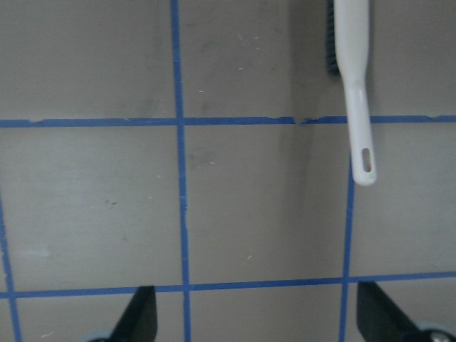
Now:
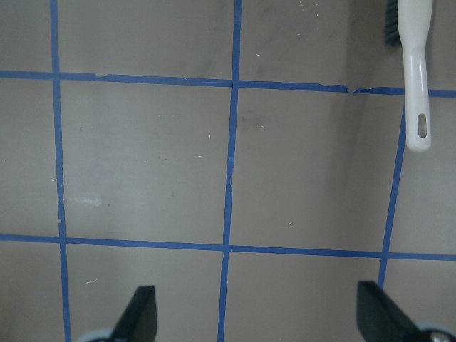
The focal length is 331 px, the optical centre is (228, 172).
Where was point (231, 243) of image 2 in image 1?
[191, 282]
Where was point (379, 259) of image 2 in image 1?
[340, 285]
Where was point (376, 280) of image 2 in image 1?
[339, 305]
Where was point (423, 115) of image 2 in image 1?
[367, 149]
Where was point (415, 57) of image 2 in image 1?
[355, 91]
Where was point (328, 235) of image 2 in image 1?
[287, 265]
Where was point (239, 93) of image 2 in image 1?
[185, 131]
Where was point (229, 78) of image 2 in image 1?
[174, 116]
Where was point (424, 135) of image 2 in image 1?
[369, 169]
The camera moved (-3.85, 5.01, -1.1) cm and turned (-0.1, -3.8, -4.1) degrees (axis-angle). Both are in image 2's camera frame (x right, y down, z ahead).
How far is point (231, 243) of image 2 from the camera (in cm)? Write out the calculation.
In image 1: (191, 282)
Lens distortion: small
Corrected for the turn = (191, 282) rotated by (0.1, 3.8, 4.1) degrees = (205, 279)
Disparity in y = 279 - 243 = 36 px
Pixels from centre = 279 - 172 = 107 px
Depth = (focal length * move down - pixels from centre * move ahead) / disparity = (331 * 5.01 - 107 * (-1.1)) / 36 = (1658.31 - (-117.7)) / 36 = 1776.01 / 36 = 49.3 cm
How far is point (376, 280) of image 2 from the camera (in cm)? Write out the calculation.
In image 1: (339, 305)
Lens distortion: small
Corrected for the turn = (339, 305) rotated by (0.1, 3.8, 4.1) degrees = (354, 316)
Disparity in y = 316 - 280 = 36 px
Pixels from centre = 316 - 172 = 144 px
Depth = (focal length * move down - pixels from centre * move ahead) / disparity = (331 * 5.01 - 144 * (-1.1)) / 36 = (1658.31 - (-158.4)) / 36 = 1816.71 / 36 = 50.5 cm
